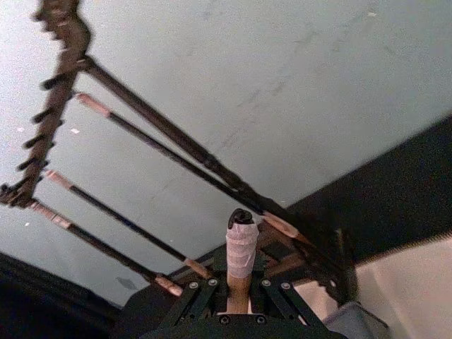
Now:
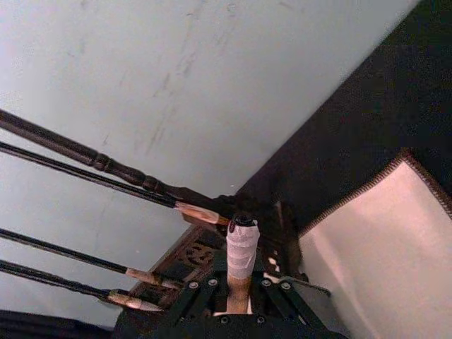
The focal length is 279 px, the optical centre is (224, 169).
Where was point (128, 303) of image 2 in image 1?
[170, 288]
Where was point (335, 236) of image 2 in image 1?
[399, 274]
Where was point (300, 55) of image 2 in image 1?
[388, 97]
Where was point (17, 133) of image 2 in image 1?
[151, 122]
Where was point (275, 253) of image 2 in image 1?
[335, 277]
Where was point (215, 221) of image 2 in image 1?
[293, 235]
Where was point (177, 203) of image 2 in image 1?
[264, 212]
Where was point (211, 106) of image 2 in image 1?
[288, 126]
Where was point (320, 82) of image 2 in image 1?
[399, 125]
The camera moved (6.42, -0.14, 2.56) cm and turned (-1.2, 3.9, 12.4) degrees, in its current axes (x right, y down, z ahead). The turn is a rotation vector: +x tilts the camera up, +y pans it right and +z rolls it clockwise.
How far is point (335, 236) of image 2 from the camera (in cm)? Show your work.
In image 1: (399, 274)
Lens distortion: small
Corrected for the turn = (399, 274) rotated by (1.2, -3.9, -12.4) degrees = (389, 227)
Shift in x = 389 - 335 = 54 px
Pixels from centre = 389 - 224 = 165 px
Depth = (focal length · move right - pixels from centre · move ahead) / shift = (279 · 6.42 - 165 · 2.56) / 54 = (1791.18 - 422.4) / 54 = 1368.78 / 54 = 25.3 cm
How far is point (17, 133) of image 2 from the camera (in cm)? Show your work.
In image 1: (151, 122)
Lens distortion: small
Corrected for the turn = (151, 122) rotated by (1.2, -3.9, -12.4) degrees = (121, 134)
Shift in x = 121 - 17 = 104 px
Pixels from centre = 121 - 224 = -103 px
Depth = (focal length · move right - pixels from centre · move ahead) / shift = (279 · 6.42 - (-103) · 2.56) / 104 = (1791.18 - (-263.68)) / 104 = 2054.86 / 104 = 19.8 cm
